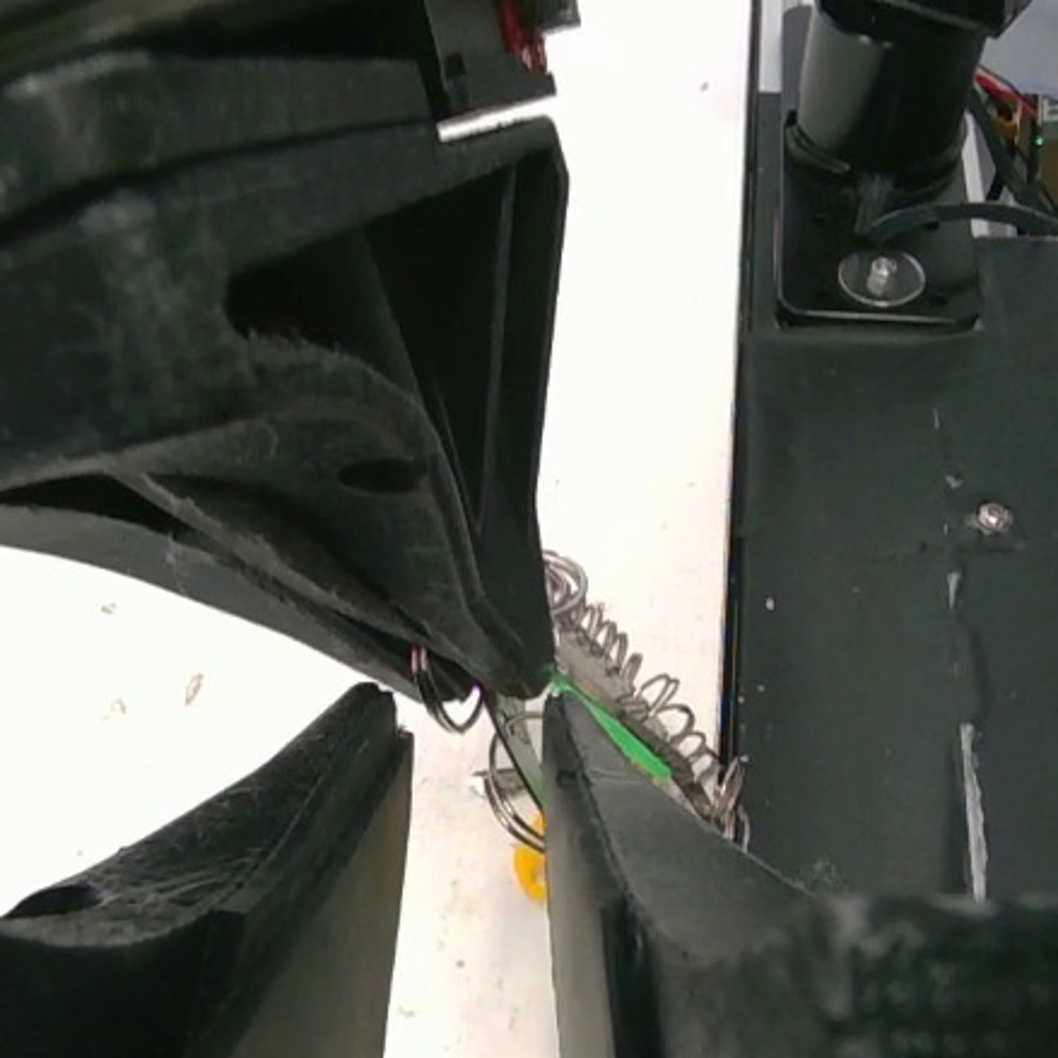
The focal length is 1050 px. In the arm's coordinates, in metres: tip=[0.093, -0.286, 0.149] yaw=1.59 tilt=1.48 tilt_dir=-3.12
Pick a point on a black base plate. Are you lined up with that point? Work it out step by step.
Black base plate: at (933, 724)
Spot straight below the gripper: (466, 707)
Gap right in the image: about 0.115 m
Gap up in the image: about 0.063 m
Image right, in the arm's axes = (cos(yaw), sin(yaw)) = (cos(1.59), sin(1.59)) = (-0.019, 1.000)
Image up, in the arm's axes = (-sin(yaw), cos(yaw)) = (-1.000, -0.019)
Move = gap right * image right + gap up * image up = 0.115 * (-0.019, 1.000) + 0.063 * (-1.000, -0.019) = (-0.065, 0.114) m
New position = tip + move = (0.093, -0.286) + (-0.065, 0.114) = (0.028, -0.172) m
Length of the move = sqrt((-0.065)^2 + 0.114^2) = 0.131 m
Lined up (within 0.02 m)? 0.131 >= 0.02, so no
